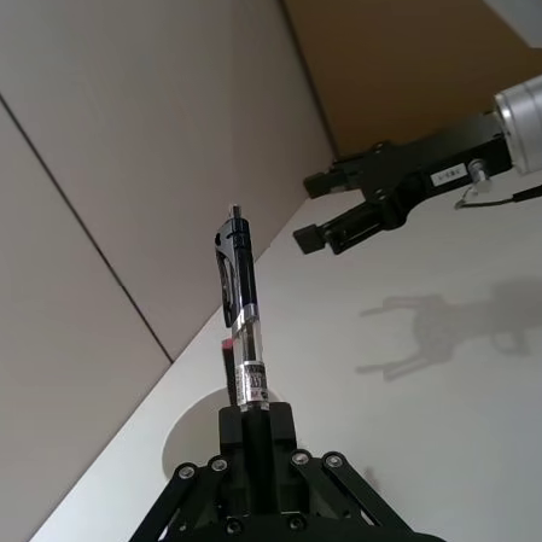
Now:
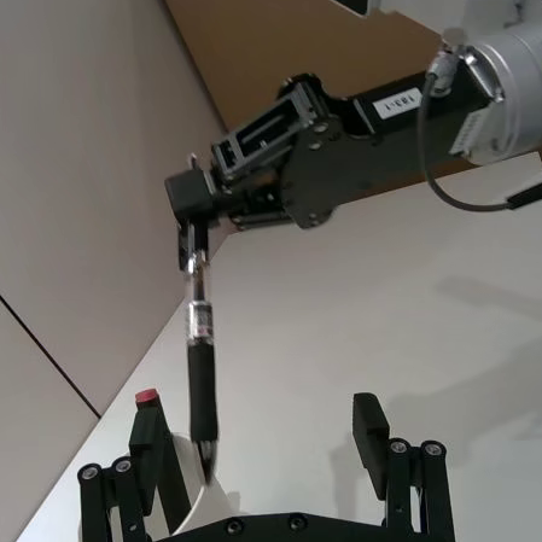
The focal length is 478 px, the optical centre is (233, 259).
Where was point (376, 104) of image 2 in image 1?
moved
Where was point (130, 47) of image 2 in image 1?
out of view
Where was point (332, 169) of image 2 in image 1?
moved
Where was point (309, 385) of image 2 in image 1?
[389, 350]
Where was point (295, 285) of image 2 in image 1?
[381, 250]
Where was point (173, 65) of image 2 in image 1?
[277, 14]
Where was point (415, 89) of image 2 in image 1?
moved
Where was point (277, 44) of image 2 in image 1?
out of view
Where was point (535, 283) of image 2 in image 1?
out of view
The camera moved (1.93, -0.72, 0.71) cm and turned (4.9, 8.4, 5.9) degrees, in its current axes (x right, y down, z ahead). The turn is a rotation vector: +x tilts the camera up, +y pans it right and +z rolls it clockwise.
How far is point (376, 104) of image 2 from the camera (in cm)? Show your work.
Same point in image 1: it moved, so can't triangulate
Depth by eye ≈ 19.6 cm
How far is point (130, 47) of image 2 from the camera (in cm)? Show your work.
Same point in image 1: out of view, so can't triangulate
Depth by eye ≈ 72.2 cm
